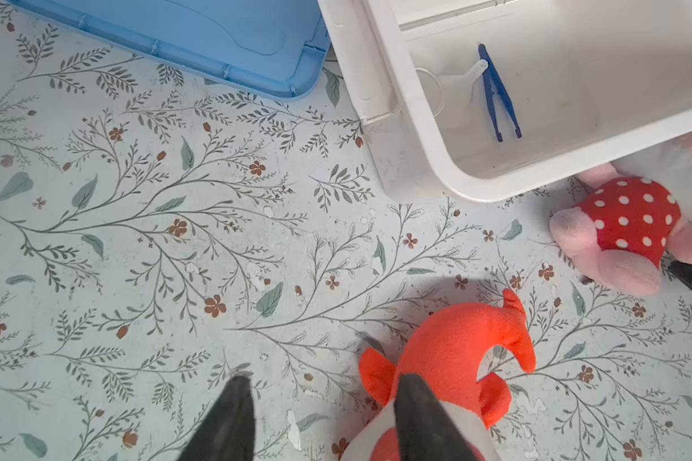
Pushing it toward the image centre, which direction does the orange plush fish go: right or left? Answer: Left.
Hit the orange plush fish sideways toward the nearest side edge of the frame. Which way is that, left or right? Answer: Right.
